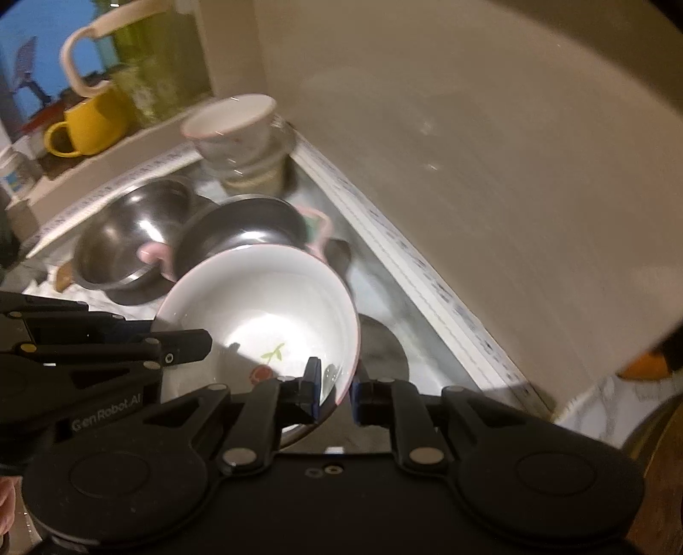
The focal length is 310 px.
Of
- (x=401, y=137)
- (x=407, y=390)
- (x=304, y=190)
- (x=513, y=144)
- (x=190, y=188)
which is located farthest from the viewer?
(x=304, y=190)

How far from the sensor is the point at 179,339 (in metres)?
0.148

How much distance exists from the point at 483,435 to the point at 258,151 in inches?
14.03

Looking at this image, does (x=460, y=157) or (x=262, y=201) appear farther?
(x=262, y=201)

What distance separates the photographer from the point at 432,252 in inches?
8.83

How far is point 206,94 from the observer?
0.368 metres

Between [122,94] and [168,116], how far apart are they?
80mm

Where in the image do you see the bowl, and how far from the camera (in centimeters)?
(273, 312), 18.0 centimeters

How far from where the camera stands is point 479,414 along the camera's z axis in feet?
0.239

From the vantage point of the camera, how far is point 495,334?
0.621ft

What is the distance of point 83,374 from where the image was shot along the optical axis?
7.7 centimetres

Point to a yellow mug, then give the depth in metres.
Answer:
(92,126), 0.286 metres

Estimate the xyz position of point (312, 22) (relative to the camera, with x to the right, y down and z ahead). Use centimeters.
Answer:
(-1.9, -22.9, 20.0)

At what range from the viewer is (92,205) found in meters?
0.358

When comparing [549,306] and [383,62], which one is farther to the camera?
[383,62]

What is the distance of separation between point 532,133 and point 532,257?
0.061 metres

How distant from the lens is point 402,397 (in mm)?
86

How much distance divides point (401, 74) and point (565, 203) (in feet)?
0.392

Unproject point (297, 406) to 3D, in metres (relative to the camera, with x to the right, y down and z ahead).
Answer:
(-0.012, 0.036, 0.094)

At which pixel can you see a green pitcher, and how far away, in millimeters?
(158,56), 279 millimeters
